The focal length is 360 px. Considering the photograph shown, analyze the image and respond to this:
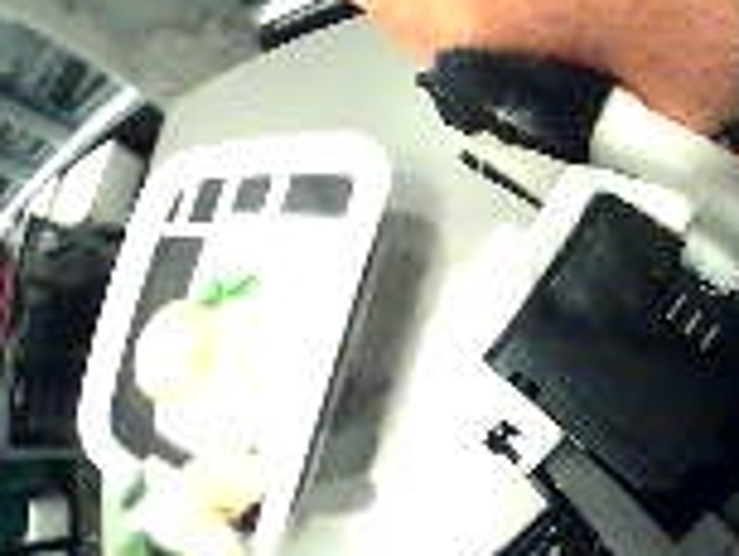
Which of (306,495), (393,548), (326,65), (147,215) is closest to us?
(393,548)

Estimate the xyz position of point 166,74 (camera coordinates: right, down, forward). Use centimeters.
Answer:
(-77.1, -86.0, 127.2)

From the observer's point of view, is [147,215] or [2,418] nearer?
[147,215]

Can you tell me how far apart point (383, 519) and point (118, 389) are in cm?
36.0

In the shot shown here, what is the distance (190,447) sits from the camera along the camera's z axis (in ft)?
1.239

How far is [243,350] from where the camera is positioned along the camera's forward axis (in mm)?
369

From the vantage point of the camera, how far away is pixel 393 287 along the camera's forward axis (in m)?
0.383

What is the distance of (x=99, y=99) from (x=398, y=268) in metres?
3.161

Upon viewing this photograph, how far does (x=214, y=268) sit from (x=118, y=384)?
19.6 centimetres

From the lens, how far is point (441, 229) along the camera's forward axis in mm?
386

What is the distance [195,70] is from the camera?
51.07 inches

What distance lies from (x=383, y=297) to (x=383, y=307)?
0.035 feet

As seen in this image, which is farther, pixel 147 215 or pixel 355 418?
pixel 147 215

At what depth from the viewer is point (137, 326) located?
402mm

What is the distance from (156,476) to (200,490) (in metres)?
0.075

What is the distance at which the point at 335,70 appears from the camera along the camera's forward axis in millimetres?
537

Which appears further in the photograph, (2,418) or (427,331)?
(2,418)

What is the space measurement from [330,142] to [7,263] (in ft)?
5.213

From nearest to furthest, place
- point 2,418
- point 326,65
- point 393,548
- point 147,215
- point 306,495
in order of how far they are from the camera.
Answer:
point 393,548
point 306,495
point 147,215
point 326,65
point 2,418

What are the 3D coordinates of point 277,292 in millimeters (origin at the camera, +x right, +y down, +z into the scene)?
(-100, 14, 393)

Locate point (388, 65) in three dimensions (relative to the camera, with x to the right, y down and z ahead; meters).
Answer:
(0.031, -0.305, 0.499)

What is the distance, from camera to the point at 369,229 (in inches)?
10.40

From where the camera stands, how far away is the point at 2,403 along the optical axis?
0.854m
